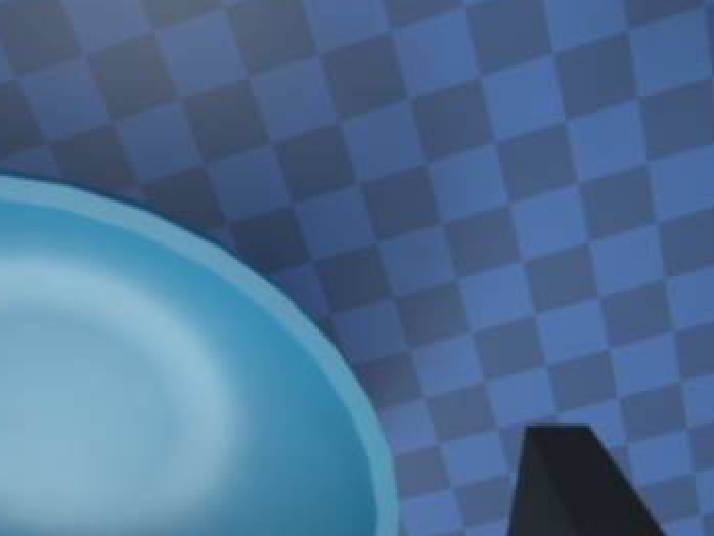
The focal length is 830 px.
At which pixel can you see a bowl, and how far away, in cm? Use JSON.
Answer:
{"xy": [17, 467], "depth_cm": 14.2}

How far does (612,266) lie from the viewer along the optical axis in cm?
14.0

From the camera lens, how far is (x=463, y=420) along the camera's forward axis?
0.498ft

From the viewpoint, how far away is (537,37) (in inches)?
4.72

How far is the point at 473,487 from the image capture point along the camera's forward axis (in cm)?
16.0

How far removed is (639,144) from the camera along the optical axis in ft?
0.43
